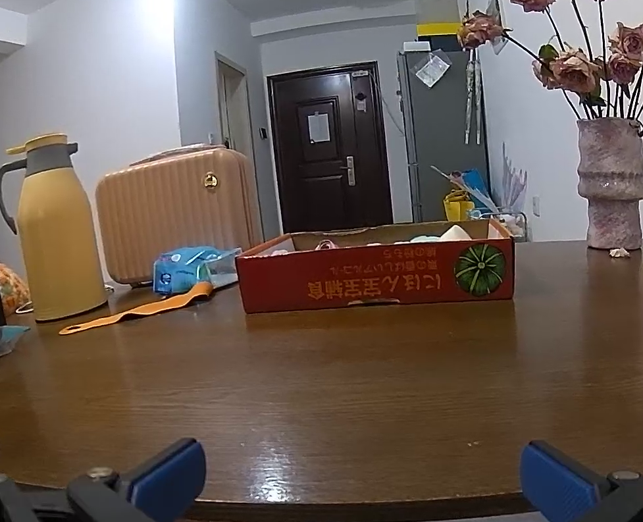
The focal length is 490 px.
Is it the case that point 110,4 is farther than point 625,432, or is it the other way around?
point 110,4

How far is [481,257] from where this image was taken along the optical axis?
0.521 meters

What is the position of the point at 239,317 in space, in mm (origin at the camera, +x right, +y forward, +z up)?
(-99, 585, -67)

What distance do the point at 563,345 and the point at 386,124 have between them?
15.811ft

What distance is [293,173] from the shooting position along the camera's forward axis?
16.913ft

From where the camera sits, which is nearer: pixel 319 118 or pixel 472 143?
pixel 472 143

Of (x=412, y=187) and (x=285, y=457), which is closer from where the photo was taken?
(x=285, y=457)

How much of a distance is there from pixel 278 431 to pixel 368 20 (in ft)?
16.480

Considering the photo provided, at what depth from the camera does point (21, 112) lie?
317.8 cm

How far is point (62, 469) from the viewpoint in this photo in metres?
0.266

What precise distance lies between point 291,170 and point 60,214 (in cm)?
450.4

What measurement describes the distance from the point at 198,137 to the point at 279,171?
74.37 inches

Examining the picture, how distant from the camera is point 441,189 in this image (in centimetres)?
328.6

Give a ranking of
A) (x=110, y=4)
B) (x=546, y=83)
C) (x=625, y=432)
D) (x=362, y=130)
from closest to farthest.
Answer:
(x=625, y=432) < (x=546, y=83) < (x=110, y=4) < (x=362, y=130)

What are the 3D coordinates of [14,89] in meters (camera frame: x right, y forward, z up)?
(-2.435, 3.165, 1.436)

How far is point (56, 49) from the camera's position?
10.069 ft

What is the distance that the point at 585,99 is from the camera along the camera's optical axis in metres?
0.730

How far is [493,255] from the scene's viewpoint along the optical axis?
517 mm

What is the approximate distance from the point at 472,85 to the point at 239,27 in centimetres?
242.6

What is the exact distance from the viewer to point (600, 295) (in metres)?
0.499

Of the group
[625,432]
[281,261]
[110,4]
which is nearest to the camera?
[625,432]

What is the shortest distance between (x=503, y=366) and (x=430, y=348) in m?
0.073

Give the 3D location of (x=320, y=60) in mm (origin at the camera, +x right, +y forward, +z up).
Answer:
(-47, 4906, 2127)
